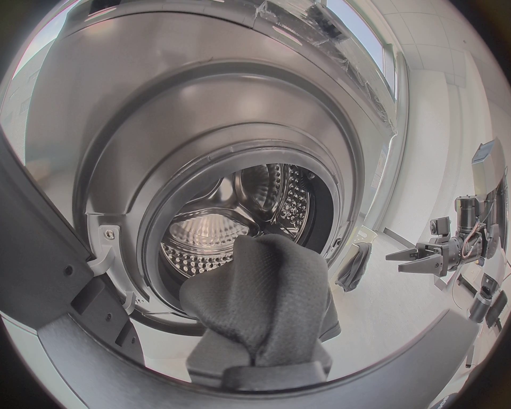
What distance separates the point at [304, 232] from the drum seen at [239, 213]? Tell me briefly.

Just about 10.0 in.

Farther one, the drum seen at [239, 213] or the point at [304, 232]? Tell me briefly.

Probably the drum seen at [239, 213].

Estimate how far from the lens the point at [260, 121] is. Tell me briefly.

Depth: 4.3 in.

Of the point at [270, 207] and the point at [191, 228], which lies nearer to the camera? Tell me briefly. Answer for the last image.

The point at [191, 228] is in front.

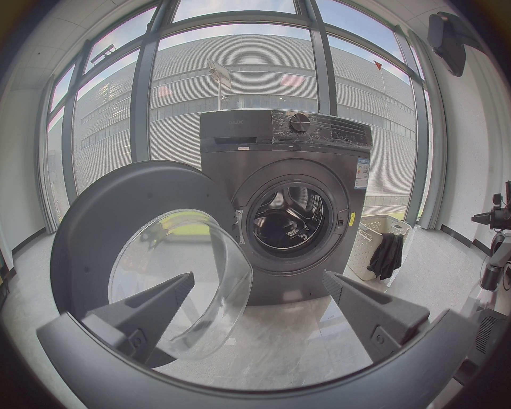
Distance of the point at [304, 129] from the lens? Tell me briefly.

It's roughly 14.1 in from the lens.

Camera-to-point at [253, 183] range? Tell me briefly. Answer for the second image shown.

Estimated at 16.4 in.

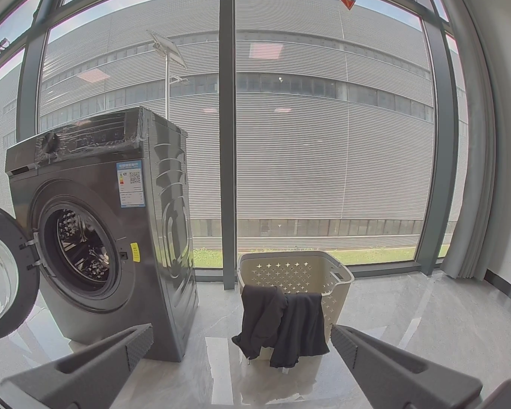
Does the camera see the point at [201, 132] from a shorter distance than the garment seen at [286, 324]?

no

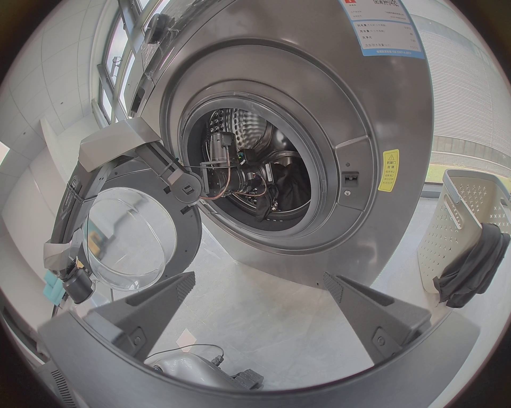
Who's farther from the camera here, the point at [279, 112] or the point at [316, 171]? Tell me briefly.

Looks like the point at [316, 171].

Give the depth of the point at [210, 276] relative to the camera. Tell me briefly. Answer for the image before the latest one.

The depth is 44.0 in.

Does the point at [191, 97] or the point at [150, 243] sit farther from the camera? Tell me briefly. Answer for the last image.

The point at [150, 243] lies farther out.

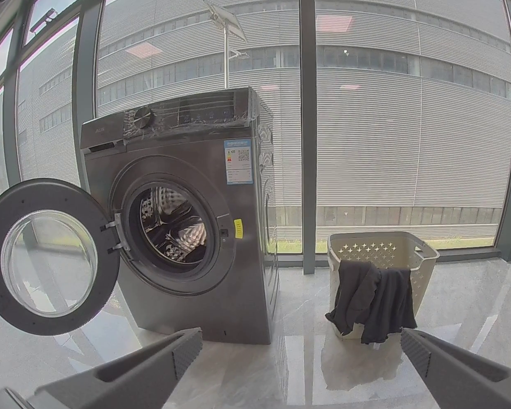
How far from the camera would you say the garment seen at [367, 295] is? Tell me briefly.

Looks like 20.8 in.

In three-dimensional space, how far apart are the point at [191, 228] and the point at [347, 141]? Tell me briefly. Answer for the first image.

roughly 18.6 in

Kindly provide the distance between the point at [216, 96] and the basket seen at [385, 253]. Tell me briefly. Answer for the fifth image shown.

It's about 33.6 in.

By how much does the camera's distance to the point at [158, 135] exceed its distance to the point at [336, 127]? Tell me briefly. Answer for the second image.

It's 21.9 in deeper.

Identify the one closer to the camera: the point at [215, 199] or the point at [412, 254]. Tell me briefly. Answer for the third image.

The point at [215, 199].

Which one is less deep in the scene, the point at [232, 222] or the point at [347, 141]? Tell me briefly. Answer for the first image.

The point at [347, 141] is closer.

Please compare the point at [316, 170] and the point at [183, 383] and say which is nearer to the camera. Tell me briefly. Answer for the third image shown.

Closer: the point at [183, 383]

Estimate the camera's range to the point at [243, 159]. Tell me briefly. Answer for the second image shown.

Looks like 15.3 in.

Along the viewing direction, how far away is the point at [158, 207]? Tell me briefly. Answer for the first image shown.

Roughly 3.9 in from the viewpoint.

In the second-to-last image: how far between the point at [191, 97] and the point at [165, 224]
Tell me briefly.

That's roughly 12.5 in.

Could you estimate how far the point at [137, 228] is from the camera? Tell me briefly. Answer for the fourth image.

Around 11.0 in.

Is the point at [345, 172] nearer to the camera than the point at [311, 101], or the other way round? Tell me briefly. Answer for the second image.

The point at [345, 172], it seems.

